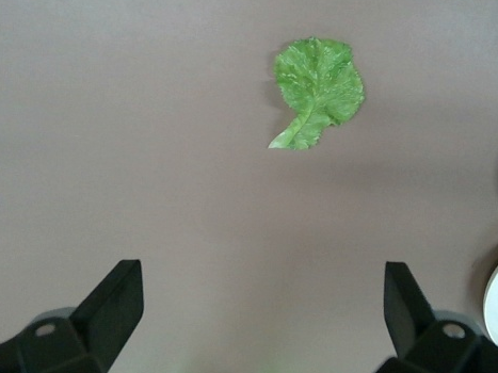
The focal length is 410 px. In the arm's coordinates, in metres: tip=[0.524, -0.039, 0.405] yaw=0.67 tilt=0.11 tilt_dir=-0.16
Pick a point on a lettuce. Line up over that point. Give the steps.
Lettuce: at (317, 92)
Spot straight below the gripper: (259, 124)
Offset right in the image ≈ 0.077 m
Offset up in the image ≈ 0.045 m
Image right, in the arm's axes = (cos(yaw), sin(yaw)) = (cos(0.67), sin(0.67)) = (0.784, 0.621)
Image up, in the arm's axes = (-sin(yaw), cos(yaw)) = (-0.621, 0.784)
Move = offset right × image right + offset up × image up = 0.077 × (0.784, 0.621) + 0.045 × (-0.621, 0.784) = (0.032, 0.083) m
New position = tip + move = (0.524, -0.039) + (0.032, 0.083) = (0.556, 0.044) m
Distance to move = √(0.032² + 0.083²) = 0.089 m
Lined up before moving (within 0.02 m)? 0.089 ≥ 0.02, so no
